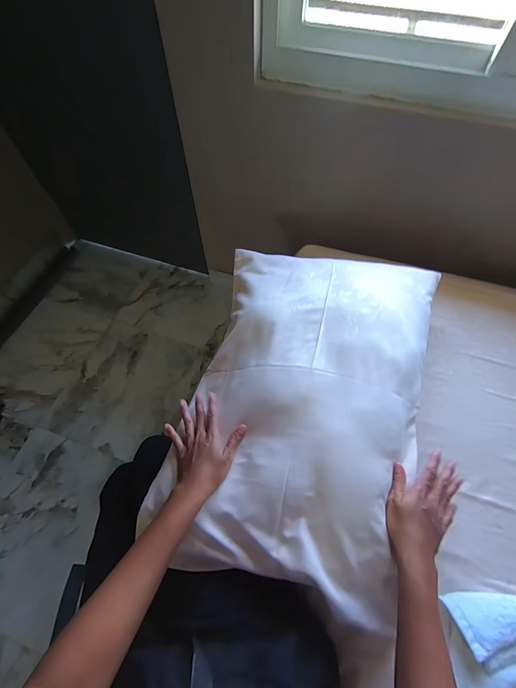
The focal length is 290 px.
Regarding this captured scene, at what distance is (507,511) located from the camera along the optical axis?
1.530 ft

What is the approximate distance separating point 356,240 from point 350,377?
2.347ft

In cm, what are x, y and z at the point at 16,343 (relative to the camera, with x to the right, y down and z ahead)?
(-95.6, -0.3, 113.9)

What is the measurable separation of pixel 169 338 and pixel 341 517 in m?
0.969

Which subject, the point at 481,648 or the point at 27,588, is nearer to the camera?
the point at 481,648

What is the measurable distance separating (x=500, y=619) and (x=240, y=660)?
35.5 centimetres

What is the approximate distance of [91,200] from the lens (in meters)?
1.402

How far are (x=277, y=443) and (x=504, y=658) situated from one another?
398mm

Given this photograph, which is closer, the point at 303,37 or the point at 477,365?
the point at 477,365

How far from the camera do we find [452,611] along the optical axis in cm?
39.8

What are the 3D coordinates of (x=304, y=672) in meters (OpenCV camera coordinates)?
(0.055, 0.387, 0.339)

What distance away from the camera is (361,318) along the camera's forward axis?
502mm

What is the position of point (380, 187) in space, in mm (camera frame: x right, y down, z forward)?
(374, -477, 878)

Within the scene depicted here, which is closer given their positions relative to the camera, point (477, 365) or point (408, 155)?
point (477, 365)

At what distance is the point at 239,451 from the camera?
1.457 ft

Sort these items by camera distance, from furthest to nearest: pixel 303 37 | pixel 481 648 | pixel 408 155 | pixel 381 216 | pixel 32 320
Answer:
pixel 32 320, pixel 381 216, pixel 408 155, pixel 303 37, pixel 481 648

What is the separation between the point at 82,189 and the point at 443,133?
1454 millimetres

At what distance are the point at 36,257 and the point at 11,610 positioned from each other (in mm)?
1239

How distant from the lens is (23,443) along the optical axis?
994mm

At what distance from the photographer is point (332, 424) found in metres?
0.435

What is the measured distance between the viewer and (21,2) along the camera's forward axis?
0.948m

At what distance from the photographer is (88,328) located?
1199mm

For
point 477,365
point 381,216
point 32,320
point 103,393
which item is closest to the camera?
point 477,365
